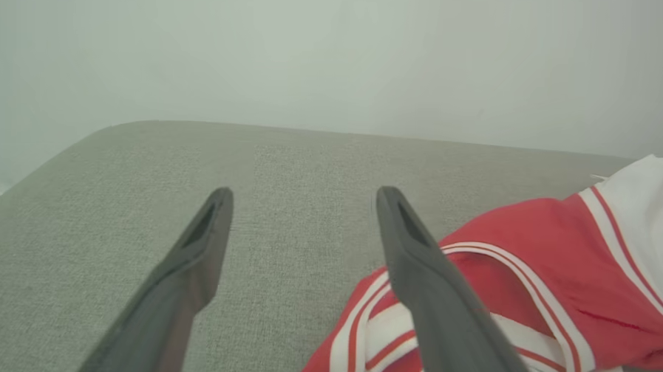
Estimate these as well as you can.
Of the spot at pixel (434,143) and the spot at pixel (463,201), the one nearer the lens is the spot at pixel (463,201).
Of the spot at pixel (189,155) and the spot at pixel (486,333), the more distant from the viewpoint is the spot at pixel (189,155).
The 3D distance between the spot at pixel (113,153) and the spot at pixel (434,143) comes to 38.9 centimetres.
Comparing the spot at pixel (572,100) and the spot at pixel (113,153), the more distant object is the spot at pixel (572,100).
